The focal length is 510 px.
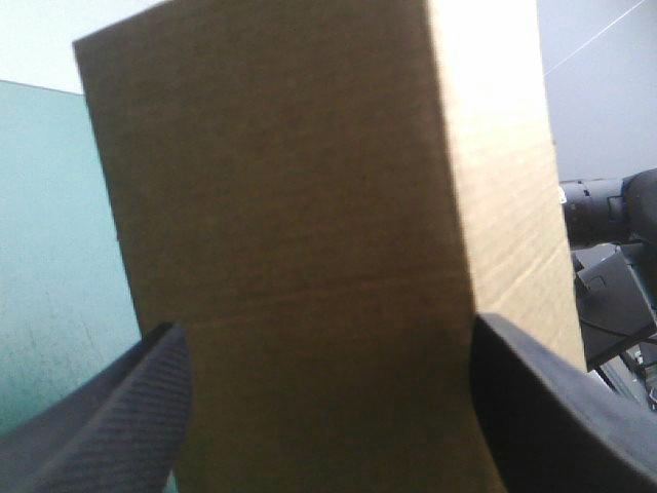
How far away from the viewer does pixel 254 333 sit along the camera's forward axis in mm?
135

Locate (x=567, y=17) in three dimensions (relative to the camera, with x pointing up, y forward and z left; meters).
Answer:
(0.677, 1.709, -0.808)

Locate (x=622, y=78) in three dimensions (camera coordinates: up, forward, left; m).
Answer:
(0.450, 1.618, -0.939)

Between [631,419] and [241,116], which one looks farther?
[241,116]

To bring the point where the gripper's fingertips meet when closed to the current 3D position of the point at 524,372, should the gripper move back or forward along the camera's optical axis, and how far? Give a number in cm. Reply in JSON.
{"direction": "back", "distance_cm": 2.9}

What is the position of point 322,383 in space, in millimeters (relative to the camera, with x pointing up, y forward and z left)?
(-42, 131, 0)

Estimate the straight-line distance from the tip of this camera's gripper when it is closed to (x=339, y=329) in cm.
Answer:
0.9

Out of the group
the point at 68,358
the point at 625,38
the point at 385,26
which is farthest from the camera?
the point at 625,38

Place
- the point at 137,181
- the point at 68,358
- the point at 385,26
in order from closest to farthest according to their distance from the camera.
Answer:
the point at 385,26
the point at 137,181
the point at 68,358

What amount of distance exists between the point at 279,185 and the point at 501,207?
0.062 m

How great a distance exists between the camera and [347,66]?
11.7 cm

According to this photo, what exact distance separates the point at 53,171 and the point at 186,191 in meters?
0.460

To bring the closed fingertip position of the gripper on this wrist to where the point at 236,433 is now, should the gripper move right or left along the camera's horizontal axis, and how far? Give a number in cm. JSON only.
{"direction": "left", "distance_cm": 2.6}

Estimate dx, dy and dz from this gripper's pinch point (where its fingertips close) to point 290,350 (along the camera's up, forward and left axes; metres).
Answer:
(-0.002, 0.012, 0.011)

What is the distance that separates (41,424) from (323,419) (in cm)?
7.3

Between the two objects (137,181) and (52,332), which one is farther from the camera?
(52,332)

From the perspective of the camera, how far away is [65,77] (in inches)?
25.50

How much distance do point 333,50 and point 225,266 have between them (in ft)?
0.200

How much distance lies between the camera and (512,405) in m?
0.097

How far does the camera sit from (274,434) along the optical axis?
0.453 ft

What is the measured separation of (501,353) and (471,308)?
1.7 centimetres

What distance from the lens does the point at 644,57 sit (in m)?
1.594

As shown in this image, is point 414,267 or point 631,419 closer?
point 631,419

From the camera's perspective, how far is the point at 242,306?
0.442 ft

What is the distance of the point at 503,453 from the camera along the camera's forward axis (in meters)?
0.103

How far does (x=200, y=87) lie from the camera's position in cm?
13.0
